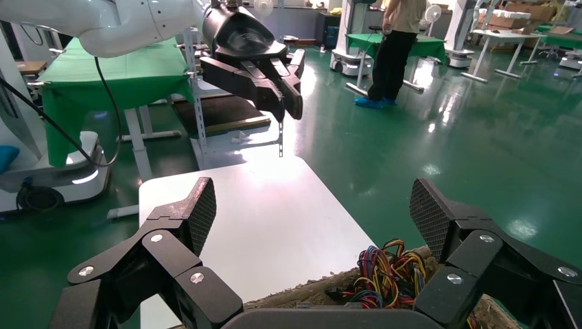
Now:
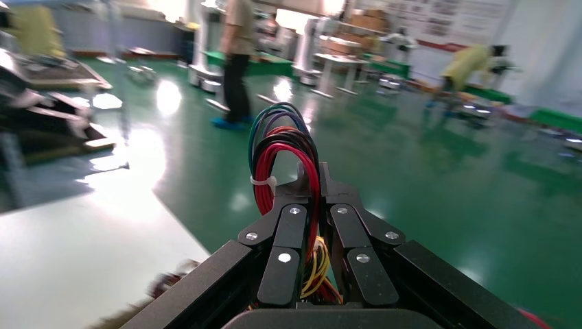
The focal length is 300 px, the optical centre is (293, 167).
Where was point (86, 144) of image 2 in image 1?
[249, 120]
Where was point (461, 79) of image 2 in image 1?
out of view
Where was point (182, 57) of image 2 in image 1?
[322, 42]
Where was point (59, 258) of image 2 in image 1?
[237, 213]
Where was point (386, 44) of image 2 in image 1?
[575, 10]
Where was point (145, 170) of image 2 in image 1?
[288, 146]
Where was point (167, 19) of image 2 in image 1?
[312, 6]
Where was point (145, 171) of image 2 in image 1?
[287, 148]
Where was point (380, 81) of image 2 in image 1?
[560, 60]
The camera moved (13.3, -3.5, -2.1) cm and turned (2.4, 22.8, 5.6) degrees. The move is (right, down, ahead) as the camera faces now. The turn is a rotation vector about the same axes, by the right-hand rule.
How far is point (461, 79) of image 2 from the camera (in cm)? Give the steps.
Same point in image 1: out of view, so can't triangulate
Depth ≈ 484.4 cm
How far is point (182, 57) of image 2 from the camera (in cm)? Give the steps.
Same point in image 1: (322, 42)
Lens distortion: small
With the camera's turn undone = (322, 42) rotated by (-2.4, -22.8, -5.6) degrees = (188, 55)
Parallax in x = 188 - 182 = 6 px, too small to triangulate
Depth ≈ 567.6 cm
